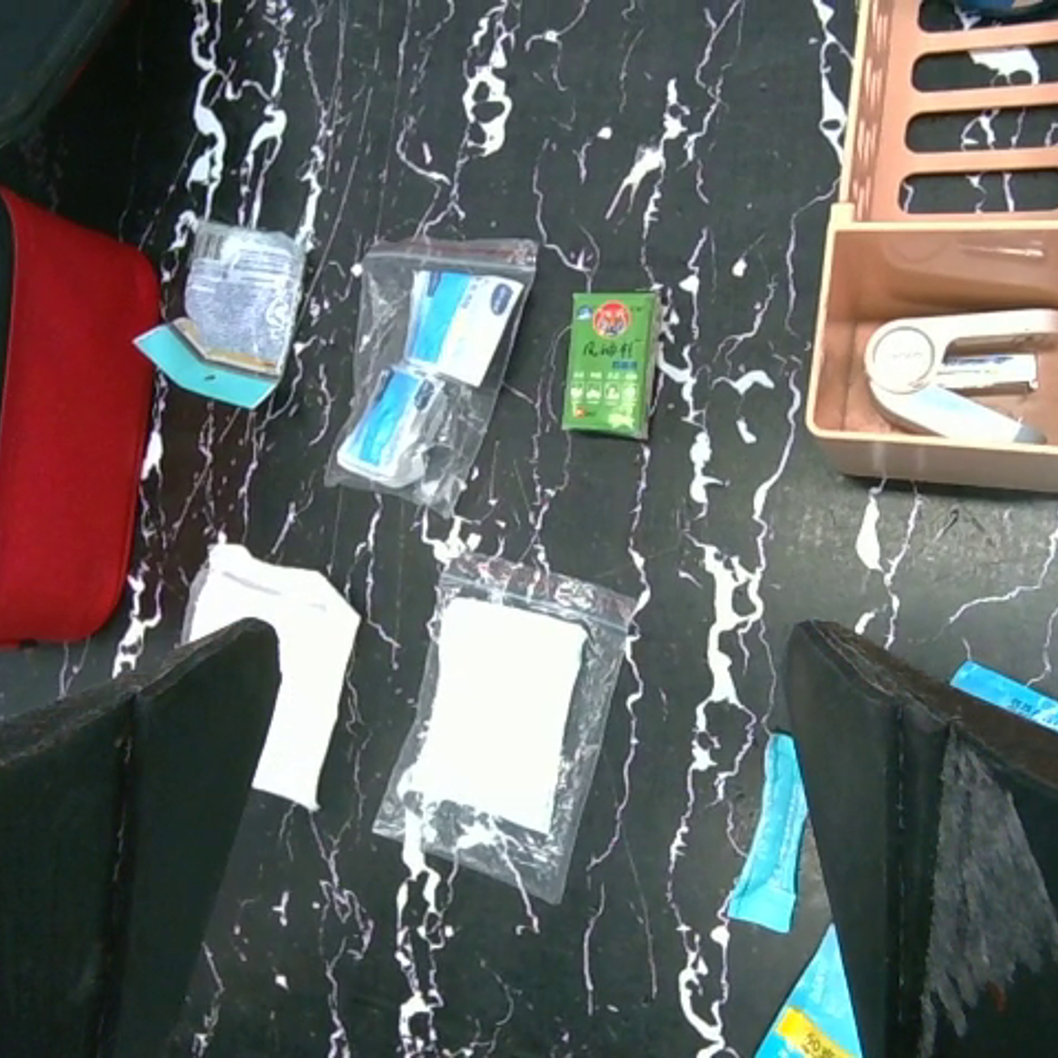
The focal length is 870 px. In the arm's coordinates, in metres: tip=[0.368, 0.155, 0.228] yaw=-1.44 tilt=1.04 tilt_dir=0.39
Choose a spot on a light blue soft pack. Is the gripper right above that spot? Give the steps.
Light blue soft pack: pixel (763, 898)
Where the gripper would land: (759, 632)
Gap right in the image ≈ -0.001 m
Gap up in the image ≈ -0.102 m
Image right, in the arm's axes = (cos(yaw), sin(yaw)) = (cos(-1.44), sin(-1.44)) = (0.130, -0.991)
Image up, in the arm's axes = (-sin(yaw), cos(yaw)) = (0.991, 0.130)
Move = gap right × image right + gap up × image up = -0.001 × (0.130, -0.991) + (-0.102) × (0.991, 0.130) = (-0.101, -0.012) m
Target = tip + move = (0.368, 0.155) + (-0.101, -0.012) = (0.267, 0.143) m
Distance to move = √((-0.101)² + (-0.012)²) = 0.102 m
Lined up (within 0.02 m)? 0.102 ≥ 0.02, so no
